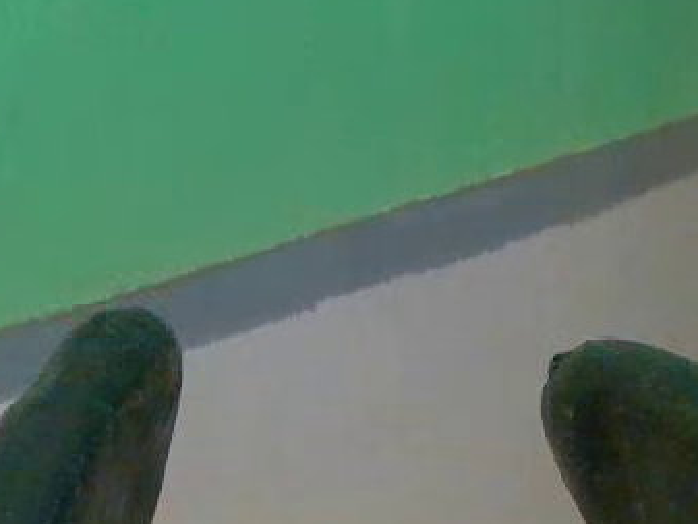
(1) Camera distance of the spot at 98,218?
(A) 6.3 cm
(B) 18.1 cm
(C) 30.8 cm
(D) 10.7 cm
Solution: (C) 30.8 cm
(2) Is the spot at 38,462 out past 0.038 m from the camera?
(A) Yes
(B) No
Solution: (A) Yes
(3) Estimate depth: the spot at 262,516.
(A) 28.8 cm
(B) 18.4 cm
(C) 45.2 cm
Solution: (C) 45.2 cm
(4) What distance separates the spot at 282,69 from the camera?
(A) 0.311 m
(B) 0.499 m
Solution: (A) 0.311 m
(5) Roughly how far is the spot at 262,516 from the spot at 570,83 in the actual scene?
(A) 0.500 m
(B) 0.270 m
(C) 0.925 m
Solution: (B) 0.270 m
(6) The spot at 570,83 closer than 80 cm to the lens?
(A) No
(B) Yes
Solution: (B) Yes
